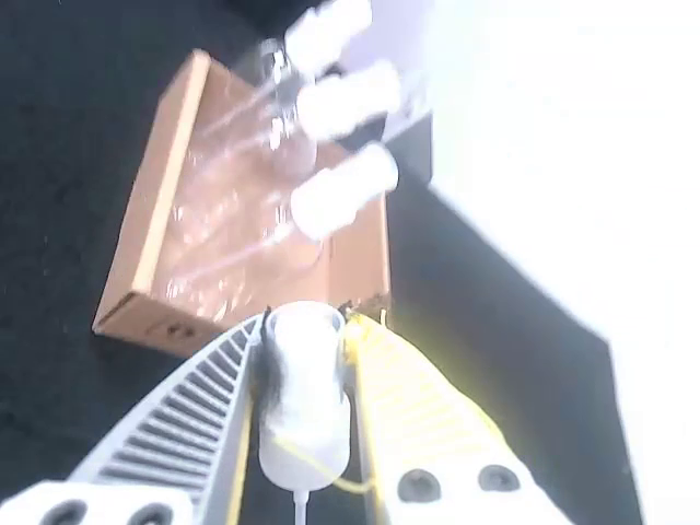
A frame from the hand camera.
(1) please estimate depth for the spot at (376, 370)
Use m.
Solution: Around 0.111 m.
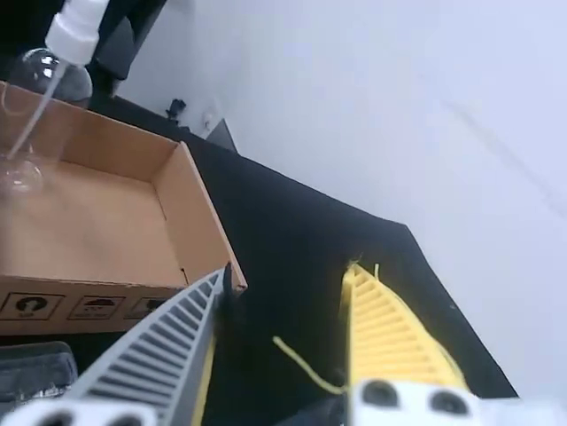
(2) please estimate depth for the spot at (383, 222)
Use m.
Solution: Around 0.761 m.
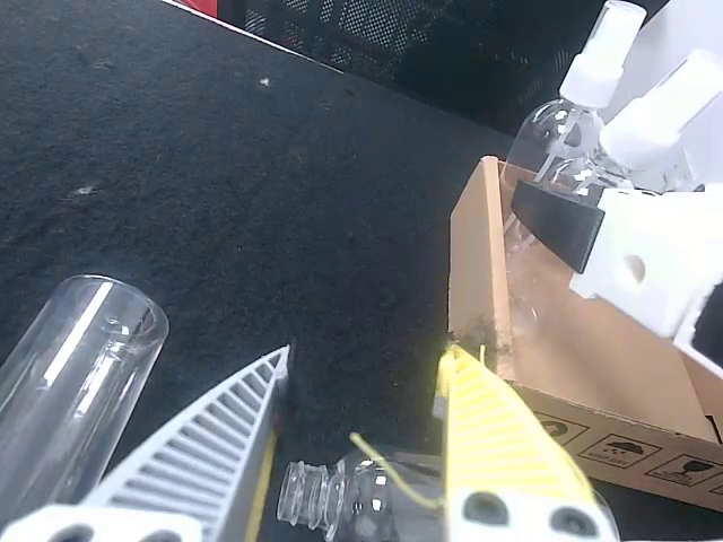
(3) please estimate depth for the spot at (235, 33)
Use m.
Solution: Around 0.378 m.
